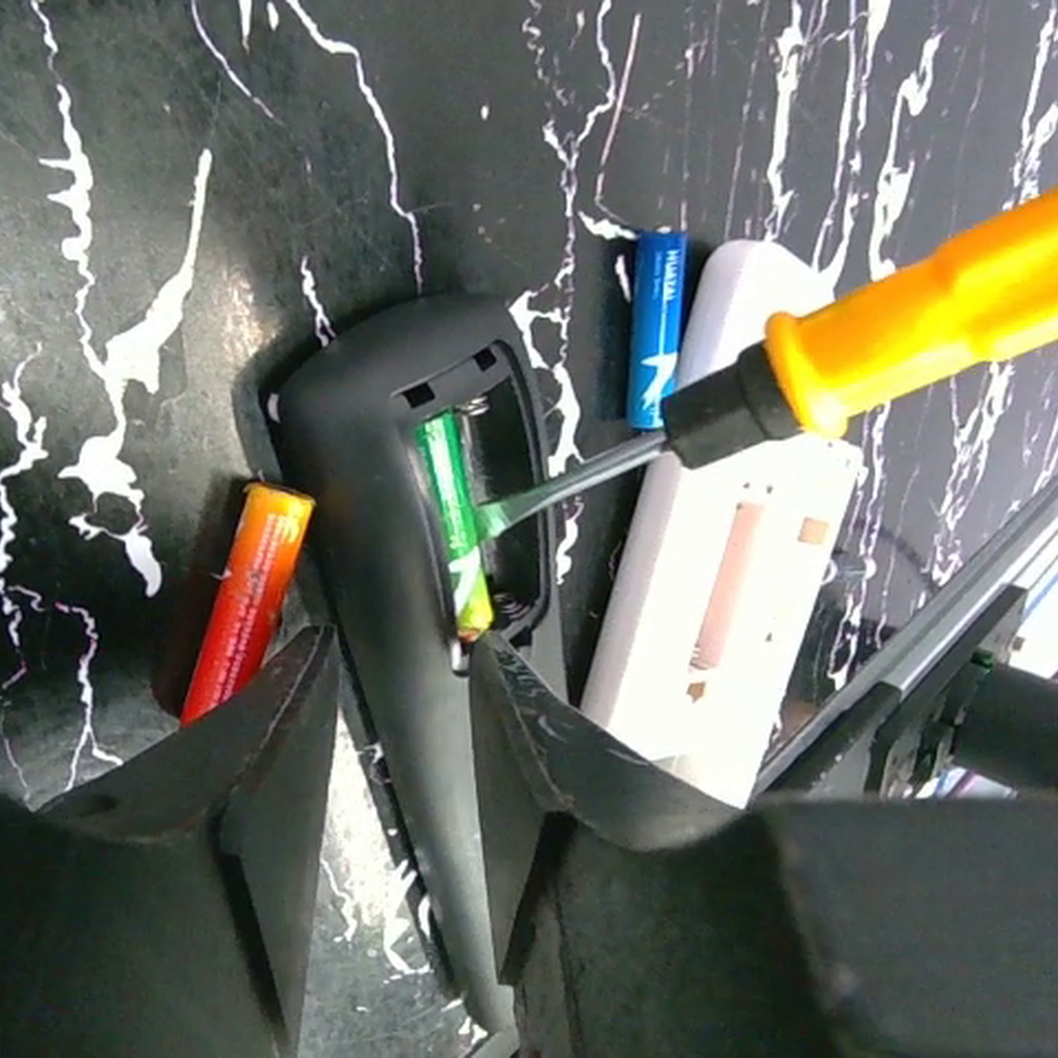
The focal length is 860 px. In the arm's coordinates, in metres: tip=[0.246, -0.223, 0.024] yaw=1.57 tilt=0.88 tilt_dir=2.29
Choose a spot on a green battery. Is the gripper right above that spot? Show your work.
Green battery: pixel (439, 435)
Going straight down, the gripper lands at: (399, 648)
Offset right in the picture: about 0.005 m
Offset up in the picture: about 0.038 m
Picture right, in the arm's axes = (cos(yaw), sin(yaw)) = (cos(1.57), sin(1.57)) = (0.001, 1.000)
Picture up, in the arm's axes = (-sin(yaw), cos(yaw)) = (-1.000, 0.001)
Move = offset right * picture right + offset up * picture up = 0.005 * (0.001, 1.000) + 0.038 * (-1.000, 0.001) = (-0.038, 0.005) m
New position = tip + move = (0.246, -0.223) + (-0.038, 0.005) = (0.208, -0.218) m
Distance to move = sqrt((-0.038)^2 + 0.005^2) = 0.038 m
Lined up (within 0.02 m)? 0.038 >= 0.02, so no
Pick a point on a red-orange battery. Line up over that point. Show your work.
Red-orange battery: pixel (267, 541)
Going straight down, the gripper lands at: (399, 648)
Offset right in the picture: about -0.020 m
Offset up in the picture: about 0.022 m
Picture right, in the arm's axes = (cos(yaw), sin(yaw)) = (cos(1.57), sin(1.57)) = (0.001, 1.000)
Picture up, in the arm's axes = (-sin(yaw), cos(yaw)) = (-1.000, 0.001)
Move = offset right * picture right + offset up * picture up = -0.020 * (0.001, 1.000) + 0.022 * (-1.000, 0.001) = (-0.022, -0.020) m
New position = tip + move = (0.246, -0.223) + (-0.022, -0.020) = (0.224, -0.243) m
Distance to move = sqrt((-0.022)^2 + (-0.020)^2) = 0.030 m
Lined up already (within 0.02 m)? 0.030 >= 0.02, so no
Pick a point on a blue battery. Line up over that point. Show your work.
Blue battery: pixel (660, 263)
Going straight down, the gripper lands at: (399, 648)
Offset right in the picture: about 0.079 m
Offset up in the picture: about 0.063 m
Picture right, in the arm's axes = (cos(yaw), sin(yaw)) = (cos(1.57), sin(1.57)) = (0.001, 1.000)
Picture up, in the arm's axes = (-sin(yaw), cos(yaw)) = (-1.000, 0.001)
Move = offset right * picture right + offset up * picture up = 0.079 * (0.001, 1.000) + 0.063 * (-1.000, 0.001) = (-0.063, 0.079) m
New position = tip + move = (0.246, -0.223) + (-0.063, 0.079) = (0.183, -0.144) m
Distance to move = sqrt((-0.063)^2 + 0.079^2) = 0.101 m
Lined up already (within 0.02 m)? 0.101 >= 0.02, so no
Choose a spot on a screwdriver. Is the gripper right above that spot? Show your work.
Screwdriver: pixel (1021, 281)
Going straight down, the gripper lands at: (399, 648)
Offset right in the picture: about 0.036 m
Offset up in the picture: about 0.064 m
Picture right, in the arm's axes = (cos(yaw), sin(yaw)) = (cos(1.57), sin(1.57)) = (0.001, 1.000)
Picture up, in the arm's axes = (-sin(yaw), cos(yaw)) = (-1.000, 0.001)
Move = offset right * picture right + offset up * picture up = 0.036 * (0.001, 1.000) + 0.064 * (-1.000, 0.001) = (-0.064, 0.036) m
New position = tip + move = (0.246, -0.223) + (-0.064, 0.036) = (0.182, -0.187) m
Distance to move = sqrt((-0.064)^2 + 0.036^2) = 0.073 m
Lined up (within 0.02 m)? 0.073 >= 0.02, so no
